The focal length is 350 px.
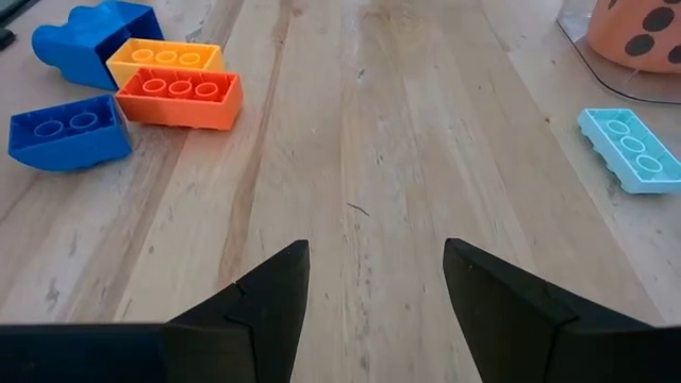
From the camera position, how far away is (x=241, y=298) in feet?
0.22

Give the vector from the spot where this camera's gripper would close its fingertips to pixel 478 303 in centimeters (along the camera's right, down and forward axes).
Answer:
(2.2, 0.8, -2.6)

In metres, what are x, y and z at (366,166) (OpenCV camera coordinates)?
(0.014, -0.016, 0.201)

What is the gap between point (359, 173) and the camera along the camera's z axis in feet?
0.65

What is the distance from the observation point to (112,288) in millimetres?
148

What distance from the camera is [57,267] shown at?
15.3cm

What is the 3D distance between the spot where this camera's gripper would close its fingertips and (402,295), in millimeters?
53

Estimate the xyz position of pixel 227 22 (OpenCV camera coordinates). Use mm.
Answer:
(-102, -153, 305)

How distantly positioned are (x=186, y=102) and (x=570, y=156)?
23.4cm

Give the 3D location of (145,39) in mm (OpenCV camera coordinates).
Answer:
(-135, -106, 234)

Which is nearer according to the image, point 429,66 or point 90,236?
point 90,236

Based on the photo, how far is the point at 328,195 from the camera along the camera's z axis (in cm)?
18.6

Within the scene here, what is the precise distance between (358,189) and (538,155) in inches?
4.62

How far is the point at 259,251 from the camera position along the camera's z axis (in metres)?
0.16

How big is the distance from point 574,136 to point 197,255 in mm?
239

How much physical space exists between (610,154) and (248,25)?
0.958 ft

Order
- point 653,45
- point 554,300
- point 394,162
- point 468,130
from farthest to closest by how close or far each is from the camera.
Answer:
point 653,45 → point 468,130 → point 394,162 → point 554,300

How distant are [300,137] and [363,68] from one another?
0.09 meters

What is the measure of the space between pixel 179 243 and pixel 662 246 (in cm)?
24.1

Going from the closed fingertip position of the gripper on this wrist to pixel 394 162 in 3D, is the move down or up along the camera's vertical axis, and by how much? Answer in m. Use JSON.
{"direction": "up", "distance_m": 0.038}

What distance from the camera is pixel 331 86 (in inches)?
9.85

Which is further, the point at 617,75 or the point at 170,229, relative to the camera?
the point at 617,75

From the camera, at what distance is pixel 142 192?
7.17 inches

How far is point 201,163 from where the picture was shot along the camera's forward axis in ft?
0.65

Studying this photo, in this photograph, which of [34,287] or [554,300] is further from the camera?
[34,287]

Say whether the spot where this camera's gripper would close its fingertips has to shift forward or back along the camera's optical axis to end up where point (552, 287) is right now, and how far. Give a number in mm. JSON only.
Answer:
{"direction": "back", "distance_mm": 39}

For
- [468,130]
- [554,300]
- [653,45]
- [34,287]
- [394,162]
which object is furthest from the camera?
[653,45]
